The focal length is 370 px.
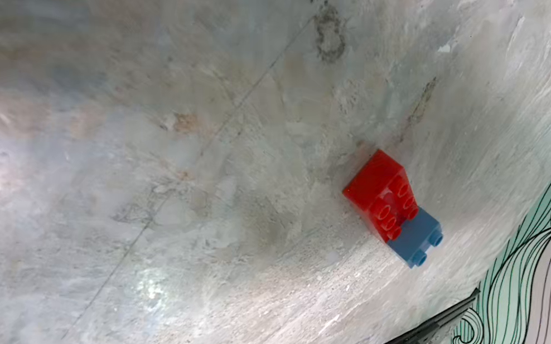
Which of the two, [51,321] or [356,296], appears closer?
[51,321]

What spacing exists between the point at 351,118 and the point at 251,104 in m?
0.06

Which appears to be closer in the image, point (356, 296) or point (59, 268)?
point (59, 268)

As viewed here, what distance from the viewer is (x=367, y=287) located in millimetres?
298

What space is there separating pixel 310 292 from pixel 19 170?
0.17 meters

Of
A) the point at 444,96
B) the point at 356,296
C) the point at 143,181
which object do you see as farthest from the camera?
the point at 356,296

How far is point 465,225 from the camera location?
14.74 inches

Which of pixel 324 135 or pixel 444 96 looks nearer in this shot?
pixel 324 135

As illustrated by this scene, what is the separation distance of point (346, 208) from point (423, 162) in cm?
7.2

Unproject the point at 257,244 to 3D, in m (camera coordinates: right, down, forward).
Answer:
(-0.007, 0.033, 0.186)

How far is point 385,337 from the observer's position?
40.9cm

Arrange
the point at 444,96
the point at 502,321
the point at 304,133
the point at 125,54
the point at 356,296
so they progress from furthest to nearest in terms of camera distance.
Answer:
the point at 502,321, the point at 356,296, the point at 444,96, the point at 304,133, the point at 125,54

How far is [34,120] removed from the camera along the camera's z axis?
0.368ft

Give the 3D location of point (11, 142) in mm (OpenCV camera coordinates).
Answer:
(-62, -5, 112)

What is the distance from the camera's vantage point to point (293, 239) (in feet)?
0.66

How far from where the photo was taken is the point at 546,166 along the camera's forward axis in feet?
1.57

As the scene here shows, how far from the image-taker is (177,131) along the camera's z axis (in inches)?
5.29

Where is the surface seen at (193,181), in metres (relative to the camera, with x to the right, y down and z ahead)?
(-0.028, 0.004, 0.147)

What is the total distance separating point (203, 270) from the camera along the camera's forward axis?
0.17m

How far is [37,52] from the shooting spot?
106mm

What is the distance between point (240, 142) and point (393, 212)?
0.336ft

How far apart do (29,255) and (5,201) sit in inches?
0.74

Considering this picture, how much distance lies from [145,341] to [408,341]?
411 mm
